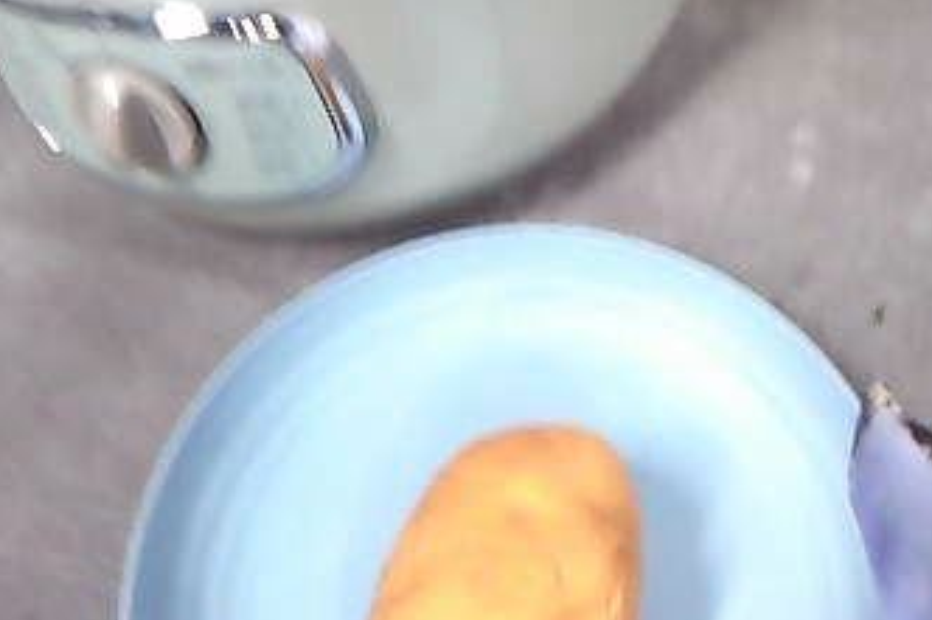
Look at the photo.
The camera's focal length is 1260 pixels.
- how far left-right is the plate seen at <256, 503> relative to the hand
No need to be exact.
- left 2 inches
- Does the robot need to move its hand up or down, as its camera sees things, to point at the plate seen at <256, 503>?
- down
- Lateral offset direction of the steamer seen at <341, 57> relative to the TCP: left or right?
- left
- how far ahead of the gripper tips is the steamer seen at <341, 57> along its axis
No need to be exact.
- 8 inches
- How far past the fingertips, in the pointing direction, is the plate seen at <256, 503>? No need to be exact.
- 7 inches
